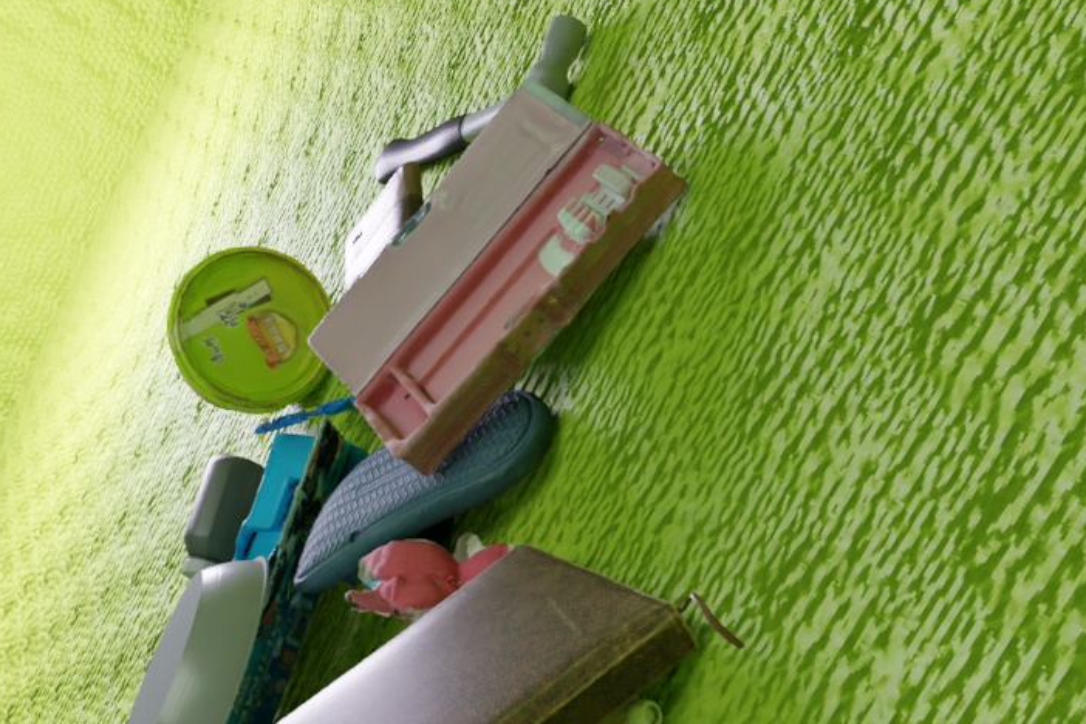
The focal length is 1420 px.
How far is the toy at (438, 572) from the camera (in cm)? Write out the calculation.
Endpoints: (346, 597), (511, 547)
Actual size ≈ 10.1 cm
Apparent size = √((511 − 346)² + (597 − 547)²) = 172 px
Distance from the camera = focal length × actual size / apparent size = 1420 × 10.1 / 172 = 83.4 cm
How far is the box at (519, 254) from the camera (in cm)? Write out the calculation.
Endpoints: (620, 131), (364, 419)
Actual size ≈ 23.9 cm
Apparent size = √((620 − 364)² + (419 − 131)²) = 385 px
Distance from the camera = focal length × actual size / apparent size = 1420 × 23.9 / 385 = 88.2 cm
